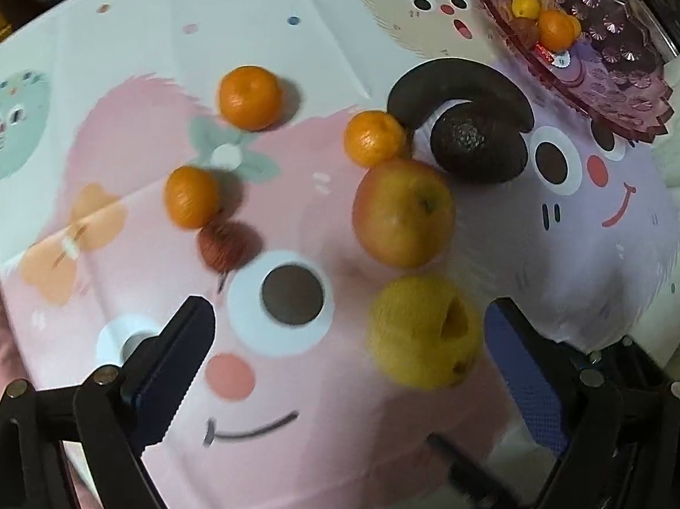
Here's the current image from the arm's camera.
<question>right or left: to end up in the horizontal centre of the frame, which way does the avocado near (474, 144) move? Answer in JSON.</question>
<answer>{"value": "left"}</answer>
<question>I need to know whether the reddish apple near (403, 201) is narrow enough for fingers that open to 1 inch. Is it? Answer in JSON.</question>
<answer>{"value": false}</answer>
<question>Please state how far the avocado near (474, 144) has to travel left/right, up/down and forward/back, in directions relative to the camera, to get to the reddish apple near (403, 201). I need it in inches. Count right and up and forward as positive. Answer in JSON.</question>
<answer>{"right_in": -2.1, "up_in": -1.5, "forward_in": -1.2}</answer>
